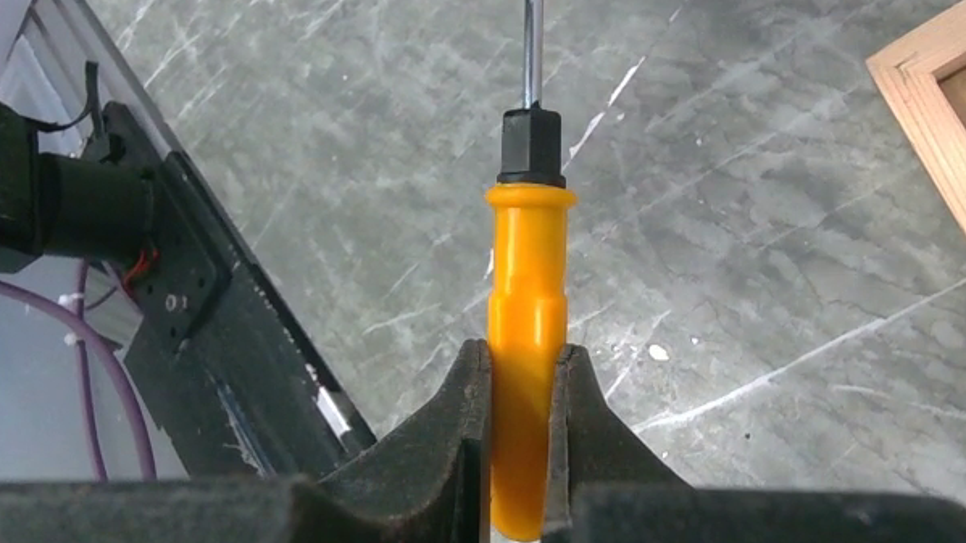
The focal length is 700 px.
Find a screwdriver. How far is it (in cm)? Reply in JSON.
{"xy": [529, 200], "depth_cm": 13.7}
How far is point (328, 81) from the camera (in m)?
0.387
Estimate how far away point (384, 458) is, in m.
0.084
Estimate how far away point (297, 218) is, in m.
0.390
